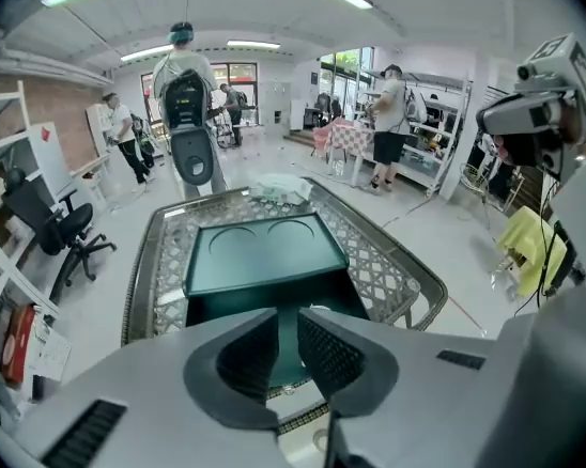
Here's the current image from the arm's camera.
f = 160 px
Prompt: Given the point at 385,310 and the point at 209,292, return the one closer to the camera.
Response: The closer one is the point at 209,292.

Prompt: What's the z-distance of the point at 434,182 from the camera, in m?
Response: 1.94 m from the camera.

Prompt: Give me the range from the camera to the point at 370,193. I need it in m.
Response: 2.00 m, roughly.

